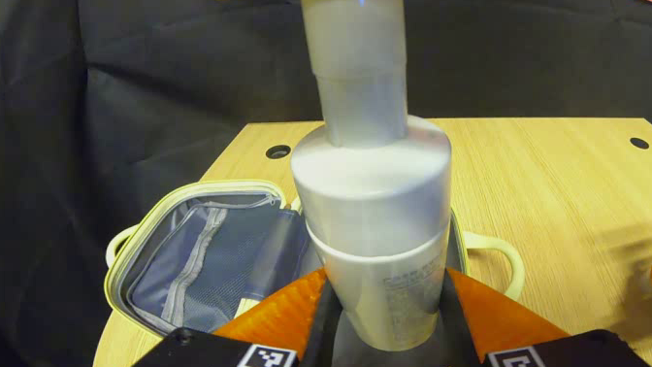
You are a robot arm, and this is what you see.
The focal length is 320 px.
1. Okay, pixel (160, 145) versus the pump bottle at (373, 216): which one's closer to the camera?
The pump bottle at (373, 216).
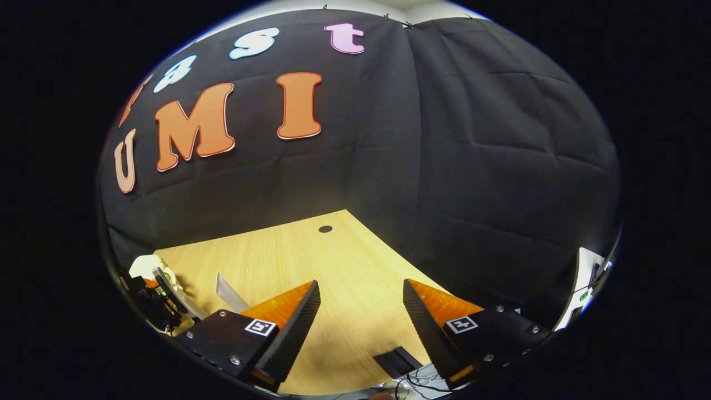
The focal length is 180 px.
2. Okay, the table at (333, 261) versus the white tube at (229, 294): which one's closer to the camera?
The white tube.
